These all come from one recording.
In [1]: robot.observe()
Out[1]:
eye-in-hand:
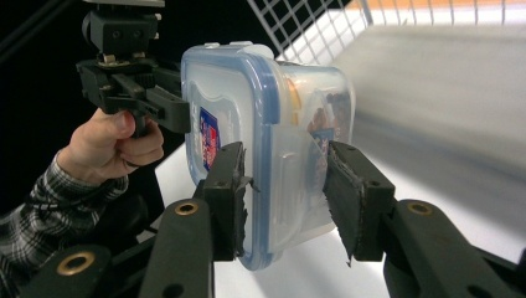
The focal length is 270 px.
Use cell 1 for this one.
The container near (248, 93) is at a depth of 4 inches.
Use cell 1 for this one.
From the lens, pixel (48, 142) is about 37 inches away.
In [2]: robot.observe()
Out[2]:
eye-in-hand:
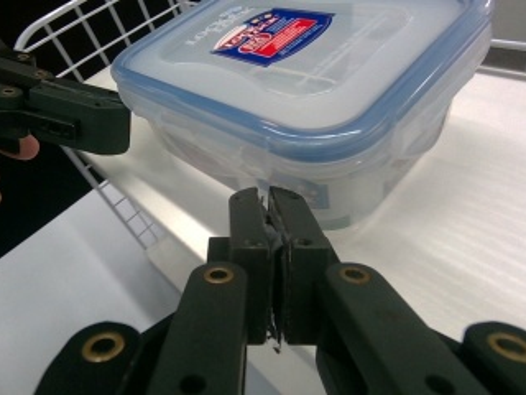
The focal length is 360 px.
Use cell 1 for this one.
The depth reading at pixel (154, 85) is 10 inches.
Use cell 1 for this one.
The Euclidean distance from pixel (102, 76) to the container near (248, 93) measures 7 inches.
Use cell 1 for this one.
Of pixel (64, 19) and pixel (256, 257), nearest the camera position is pixel (256, 257).
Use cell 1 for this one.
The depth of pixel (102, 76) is 9 inches.
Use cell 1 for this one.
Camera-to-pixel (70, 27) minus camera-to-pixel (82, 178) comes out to 21 inches.
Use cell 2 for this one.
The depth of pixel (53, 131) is 7 inches.
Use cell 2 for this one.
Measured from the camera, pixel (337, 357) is 3 inches away.
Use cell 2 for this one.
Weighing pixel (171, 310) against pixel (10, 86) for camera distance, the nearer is pixel (10, 86).
